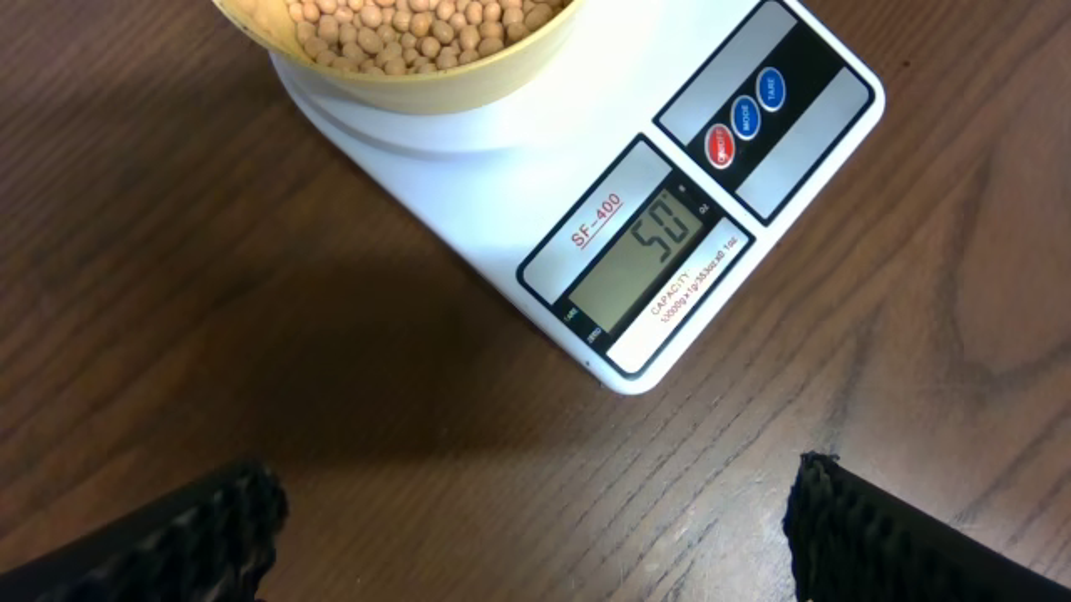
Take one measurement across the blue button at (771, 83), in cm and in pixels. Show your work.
Physical size ≈ 1.6 cm
Edge pixels: (771, 67), (771, 111)
Apparent size = 111 - 67 = 44 px
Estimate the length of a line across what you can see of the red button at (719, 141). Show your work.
Physical size ≈ 1.5 cm
Edge pixels: (719, 124), (719, 168)
Apparent size = 168 - 124 = 44 px
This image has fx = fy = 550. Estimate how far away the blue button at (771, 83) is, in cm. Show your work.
Depth = focal length * physical size / apparent size = 550 * 1.6 / 44 = 20.0 cm
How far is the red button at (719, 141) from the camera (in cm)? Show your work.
Depth = focal length * physical size / apparent size = 550 * 1.5 / 44 = 18.8 cm
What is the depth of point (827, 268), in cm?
19.5
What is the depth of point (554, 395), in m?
0.186
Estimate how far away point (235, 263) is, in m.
0.192
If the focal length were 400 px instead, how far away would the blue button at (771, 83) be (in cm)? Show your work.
Depth = focal length * physical size / apparent size = 400 * 1.6 / 44 = 14.5 cm
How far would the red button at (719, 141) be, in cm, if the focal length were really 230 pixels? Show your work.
Depth = focal length * physical size / apparent size = 230 * 1.5 / 44 = 7.8 cm
